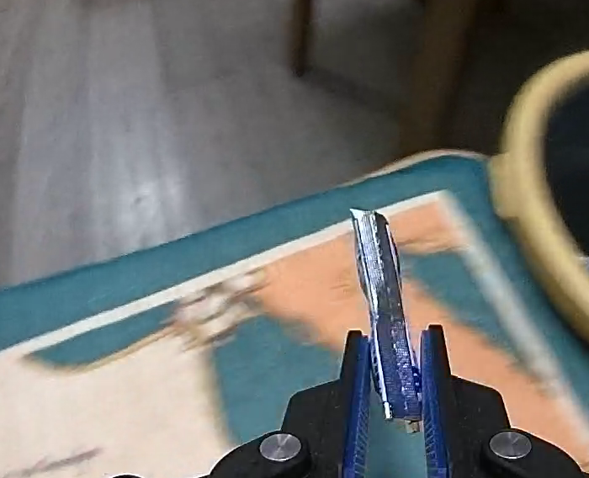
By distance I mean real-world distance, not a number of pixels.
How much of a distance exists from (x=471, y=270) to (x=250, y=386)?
119 millimetres

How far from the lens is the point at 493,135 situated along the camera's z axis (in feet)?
2.056

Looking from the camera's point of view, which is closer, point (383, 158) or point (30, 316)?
point (30, 316)

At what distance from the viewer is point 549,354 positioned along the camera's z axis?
211 mm

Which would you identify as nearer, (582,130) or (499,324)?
(499,324)

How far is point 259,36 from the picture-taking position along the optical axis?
2.645 feet

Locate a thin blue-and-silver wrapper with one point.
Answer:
[383, 288]

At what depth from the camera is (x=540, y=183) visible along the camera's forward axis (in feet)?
0.767

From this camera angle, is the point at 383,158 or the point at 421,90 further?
the point at 383,158

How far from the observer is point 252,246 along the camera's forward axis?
26.6 centimetres

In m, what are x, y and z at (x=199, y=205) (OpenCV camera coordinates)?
(-0.113, -0.038, 0.607)

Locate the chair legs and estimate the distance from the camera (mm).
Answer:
(448,1), 351 mm

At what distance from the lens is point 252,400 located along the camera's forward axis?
0.731 ft

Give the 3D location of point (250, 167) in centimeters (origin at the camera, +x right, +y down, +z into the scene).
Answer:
(-5.5, -8.7, 63.4)

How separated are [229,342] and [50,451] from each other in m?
0.108

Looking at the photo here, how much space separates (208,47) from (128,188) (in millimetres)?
306

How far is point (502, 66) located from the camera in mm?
712

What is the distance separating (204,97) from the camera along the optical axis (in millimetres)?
726
